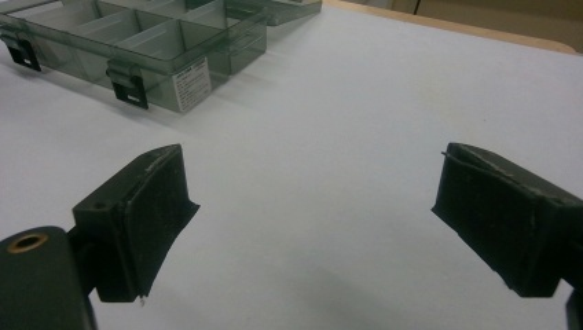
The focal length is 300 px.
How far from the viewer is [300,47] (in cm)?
30.8

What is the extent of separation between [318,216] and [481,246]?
0.088m

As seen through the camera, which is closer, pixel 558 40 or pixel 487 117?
pixel 487 117

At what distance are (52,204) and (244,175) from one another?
4.06 inches

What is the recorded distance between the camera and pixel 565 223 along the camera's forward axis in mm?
62

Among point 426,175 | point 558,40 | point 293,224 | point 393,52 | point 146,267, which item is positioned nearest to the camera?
point 146,267

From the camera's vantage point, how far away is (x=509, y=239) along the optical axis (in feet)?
0.233

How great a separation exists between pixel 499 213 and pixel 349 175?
4.30 inches

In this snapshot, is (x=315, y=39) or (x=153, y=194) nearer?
(x=153, y=194)

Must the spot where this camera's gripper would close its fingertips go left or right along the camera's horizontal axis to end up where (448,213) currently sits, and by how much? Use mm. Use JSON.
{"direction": "right", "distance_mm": 39}

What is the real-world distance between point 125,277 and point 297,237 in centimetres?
9.5

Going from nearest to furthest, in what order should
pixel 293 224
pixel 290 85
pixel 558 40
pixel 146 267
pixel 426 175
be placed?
pixel 146 267 < pixel 293 224 < pixel 426 175 < pixel 290 85 < pixel 558 40

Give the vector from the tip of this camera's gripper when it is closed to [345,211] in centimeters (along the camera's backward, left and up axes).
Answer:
(-5.0, -2.1, -1.9)

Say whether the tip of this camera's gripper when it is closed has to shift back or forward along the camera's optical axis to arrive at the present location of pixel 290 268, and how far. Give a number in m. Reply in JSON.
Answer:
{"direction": "forward", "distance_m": 0.026}

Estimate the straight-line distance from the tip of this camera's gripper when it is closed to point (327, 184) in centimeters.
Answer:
6.4

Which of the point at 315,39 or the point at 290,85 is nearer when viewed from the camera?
the point at 290,85

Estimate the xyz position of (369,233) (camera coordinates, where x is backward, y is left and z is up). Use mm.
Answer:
(-152, -40, -35)

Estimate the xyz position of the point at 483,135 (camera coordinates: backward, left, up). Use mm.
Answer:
(-211, -136, 21)

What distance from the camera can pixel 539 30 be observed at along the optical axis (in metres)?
1.226

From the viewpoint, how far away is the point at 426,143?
0.668 feet

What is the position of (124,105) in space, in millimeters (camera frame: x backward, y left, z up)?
(-226, 127, 45)

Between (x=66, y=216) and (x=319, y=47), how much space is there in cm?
26.0

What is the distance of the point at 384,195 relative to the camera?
170 millimetres

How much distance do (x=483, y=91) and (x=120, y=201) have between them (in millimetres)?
285

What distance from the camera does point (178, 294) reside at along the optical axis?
0.129 metres

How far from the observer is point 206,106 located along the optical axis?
0.228 m

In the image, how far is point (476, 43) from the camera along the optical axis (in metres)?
0.326
